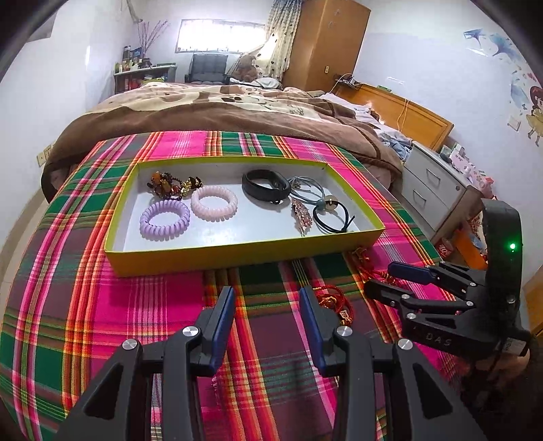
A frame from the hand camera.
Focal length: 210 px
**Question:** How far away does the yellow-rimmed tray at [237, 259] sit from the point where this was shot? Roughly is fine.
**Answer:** Roughly 17 cm from the viewpoint.

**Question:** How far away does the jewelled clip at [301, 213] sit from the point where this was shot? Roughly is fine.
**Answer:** Roughly 25 cm from the viewpoint.

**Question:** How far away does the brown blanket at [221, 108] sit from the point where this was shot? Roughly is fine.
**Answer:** Roughly 76 cm from the viewpoint.

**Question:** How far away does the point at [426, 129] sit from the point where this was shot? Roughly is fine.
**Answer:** Roughly 101 cm from the viewpoint.

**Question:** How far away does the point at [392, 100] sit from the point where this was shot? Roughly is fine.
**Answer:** Roughly 126 cm from the viewpoint.

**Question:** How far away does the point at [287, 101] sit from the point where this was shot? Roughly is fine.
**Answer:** Roughly 106 cm from the viewpoint.

